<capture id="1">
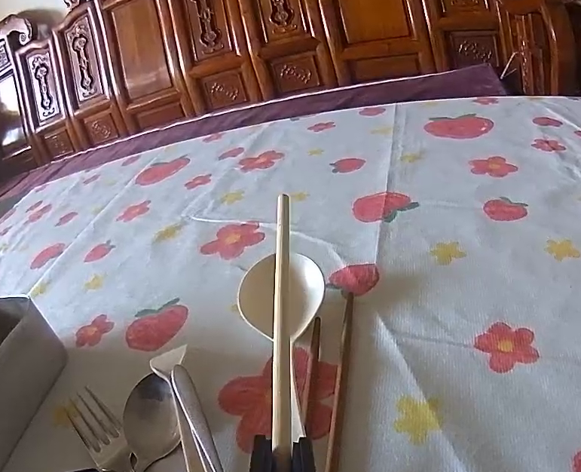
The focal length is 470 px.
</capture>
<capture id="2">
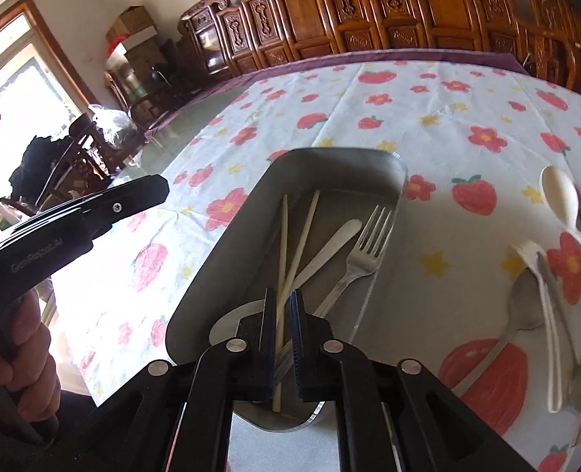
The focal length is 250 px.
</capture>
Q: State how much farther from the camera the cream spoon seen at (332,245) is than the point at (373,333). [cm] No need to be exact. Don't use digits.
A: four centimetres
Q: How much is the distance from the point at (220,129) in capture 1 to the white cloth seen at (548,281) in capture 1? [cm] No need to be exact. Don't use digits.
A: ninety-eight centimetres
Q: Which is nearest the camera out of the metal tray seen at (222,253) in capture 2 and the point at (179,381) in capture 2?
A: the point at (179,381) in capture 2
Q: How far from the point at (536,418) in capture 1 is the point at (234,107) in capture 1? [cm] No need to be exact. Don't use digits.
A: one hundred twenty-seven centimetres
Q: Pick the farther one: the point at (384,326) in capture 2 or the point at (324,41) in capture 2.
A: the point at (324,41) in capture 2
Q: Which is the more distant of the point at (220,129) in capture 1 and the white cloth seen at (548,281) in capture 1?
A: the point at (220,129) in capture 1
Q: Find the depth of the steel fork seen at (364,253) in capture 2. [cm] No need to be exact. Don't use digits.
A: twenty centimetres
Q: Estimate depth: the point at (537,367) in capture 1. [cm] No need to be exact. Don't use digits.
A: twenty centimetres
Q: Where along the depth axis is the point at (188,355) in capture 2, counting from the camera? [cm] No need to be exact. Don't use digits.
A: sixteen centimetres
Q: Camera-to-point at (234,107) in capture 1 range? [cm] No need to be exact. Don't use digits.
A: one hundred thirty-three centimetres
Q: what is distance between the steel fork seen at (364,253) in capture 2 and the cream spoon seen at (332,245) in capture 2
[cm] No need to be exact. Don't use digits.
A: three centimetres
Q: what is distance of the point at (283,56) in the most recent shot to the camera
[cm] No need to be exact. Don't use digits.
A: one hundred twelve centimetres
